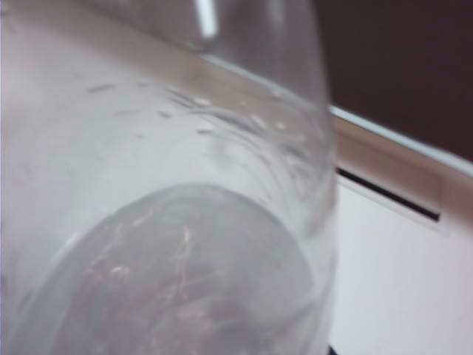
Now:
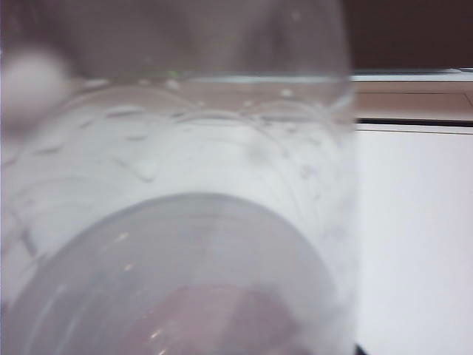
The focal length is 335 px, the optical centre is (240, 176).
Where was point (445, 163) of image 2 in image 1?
[391, 243]
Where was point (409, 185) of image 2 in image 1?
[352, 254]
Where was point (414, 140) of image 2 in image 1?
[376, 208]
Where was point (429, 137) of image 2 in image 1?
[389, 211]
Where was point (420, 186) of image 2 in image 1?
[361, 259]
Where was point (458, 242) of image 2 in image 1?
[367, 328]
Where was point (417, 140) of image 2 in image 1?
[379, 209]
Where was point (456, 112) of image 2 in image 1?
[425, 192]
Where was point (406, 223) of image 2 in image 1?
[333, 292]
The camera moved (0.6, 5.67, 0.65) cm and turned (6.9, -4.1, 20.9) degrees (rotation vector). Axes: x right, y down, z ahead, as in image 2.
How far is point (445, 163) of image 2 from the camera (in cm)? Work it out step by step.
In image 1: (391, 243)
Lens distortion: small
Without the rotation = (391, 243) rotated by (-6.9, 4.1, -20.9) degrees = (447, 221)
Parallax in y = 221 - 163 = 58 px
Pixels from centre = 221 - 176 = 45 px
Depth = (focal length * move down - pixels from centre * move ahead) / parallax = (335 * 5.67 - 45 * 0.65) / 58 = (1899.45 - 29.25) / 58 = 1870.2 / 58 = 32.2 cm
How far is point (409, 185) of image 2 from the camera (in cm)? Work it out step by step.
In image 1: (352, 254)
Lens distortion: small
Without the rotation = (352, 254) rotated by (-6.9, 4.1, -20.9) degrees = (412, 247)
Parallax in y = 247 - 185 = 62 px
Pixels from centre = 247 - 176 = 71 px
Depth = (focal length * move down - pixels from centre * move ahead) / parallax = (335 * 5.67 - 71 * 0.65) / 62 = (1899.45 - 46.15) / 62 = 1853.3 / 62 = 29.9 cm
